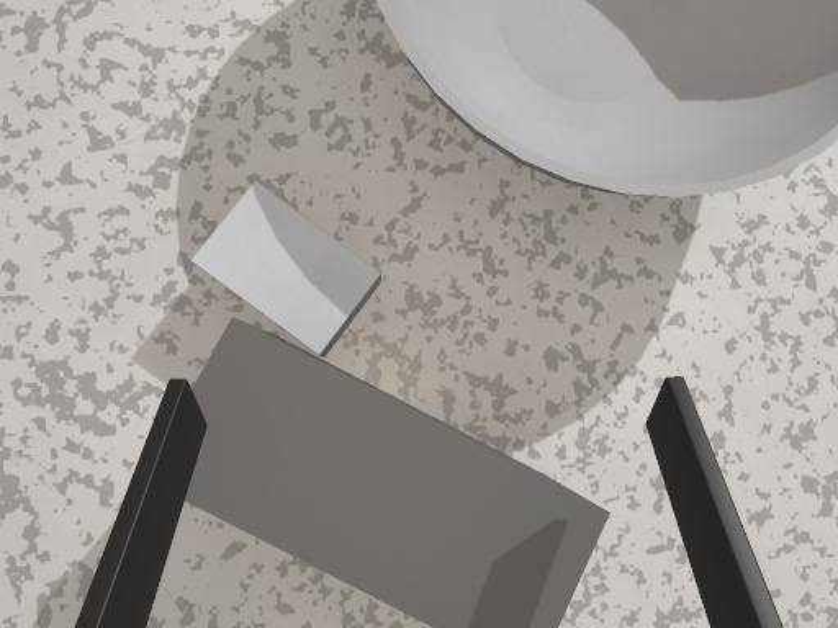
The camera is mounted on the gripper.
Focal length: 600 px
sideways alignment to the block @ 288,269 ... 3.9 centimeters left.
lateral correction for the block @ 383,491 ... 0.9 centimeters left.
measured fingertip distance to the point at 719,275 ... 13.5 centimeters.
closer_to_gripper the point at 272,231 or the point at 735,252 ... The point at 272,231.
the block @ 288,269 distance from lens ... 17.5 centimeters.
